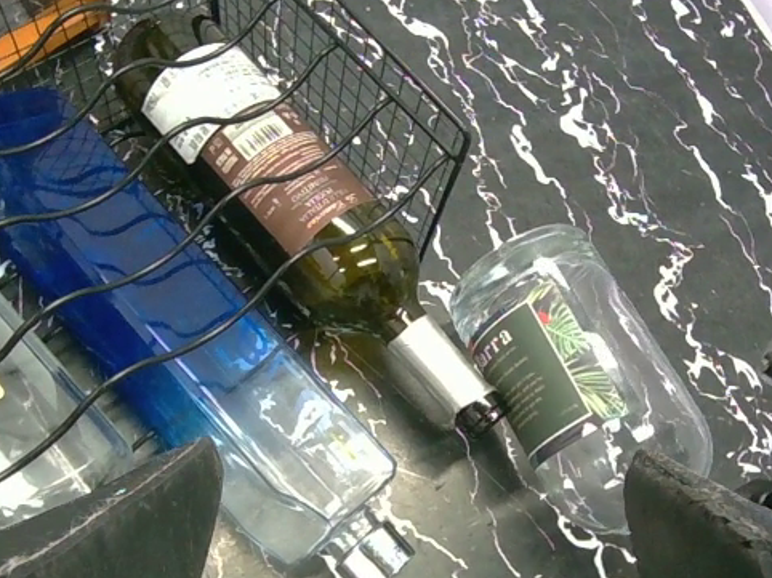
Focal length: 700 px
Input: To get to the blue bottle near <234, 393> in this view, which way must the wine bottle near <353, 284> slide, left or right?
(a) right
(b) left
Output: (b)
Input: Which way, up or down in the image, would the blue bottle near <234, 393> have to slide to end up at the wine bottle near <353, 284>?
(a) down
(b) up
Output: (b)
